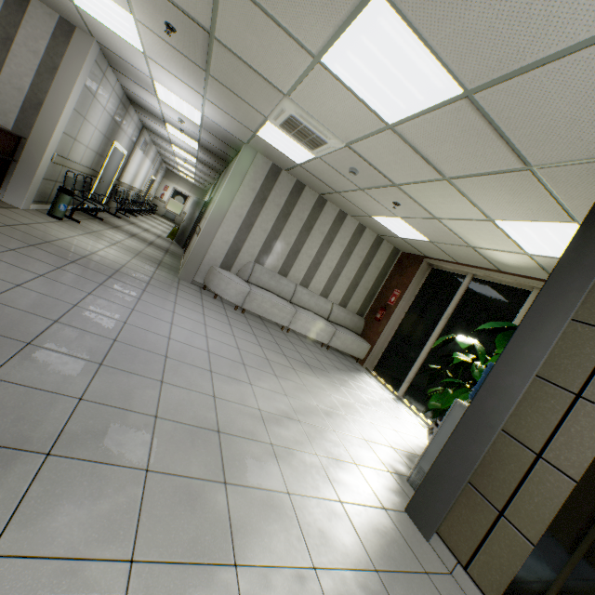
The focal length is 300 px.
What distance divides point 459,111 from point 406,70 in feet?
1.87

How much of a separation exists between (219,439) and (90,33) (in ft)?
22.7

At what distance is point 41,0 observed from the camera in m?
4.81

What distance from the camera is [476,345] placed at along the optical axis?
464cm

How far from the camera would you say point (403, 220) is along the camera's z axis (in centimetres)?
596

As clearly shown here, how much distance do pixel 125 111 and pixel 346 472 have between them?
33.5ft

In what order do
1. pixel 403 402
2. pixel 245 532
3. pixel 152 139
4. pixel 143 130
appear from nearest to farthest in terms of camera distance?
pixel 245 532 < pixel 403 402 < pixel 143 130 < pixel 152 139

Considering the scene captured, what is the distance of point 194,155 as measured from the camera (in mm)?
10875

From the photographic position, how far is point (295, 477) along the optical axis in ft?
7.74

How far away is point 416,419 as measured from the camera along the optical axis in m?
5.67

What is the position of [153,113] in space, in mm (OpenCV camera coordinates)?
(-3904, -4991, 8086)

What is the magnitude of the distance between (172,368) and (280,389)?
1418mm

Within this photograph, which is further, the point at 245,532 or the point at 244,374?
the point at 244,374

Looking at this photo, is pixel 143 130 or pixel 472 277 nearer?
pixel 472 277

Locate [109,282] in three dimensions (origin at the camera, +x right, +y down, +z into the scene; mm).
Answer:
(-2714, -221, 4289)

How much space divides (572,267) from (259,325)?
16.6 ft

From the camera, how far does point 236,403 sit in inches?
116

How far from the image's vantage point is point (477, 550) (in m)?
2.17

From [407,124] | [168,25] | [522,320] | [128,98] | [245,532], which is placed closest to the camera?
[245,532]

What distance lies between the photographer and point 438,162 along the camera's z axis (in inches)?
134

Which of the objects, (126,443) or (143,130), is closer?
(126,443)

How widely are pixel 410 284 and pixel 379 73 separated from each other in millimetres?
5747

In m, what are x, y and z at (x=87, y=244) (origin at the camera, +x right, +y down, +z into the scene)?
(-3.92, -1.00, 5.57)
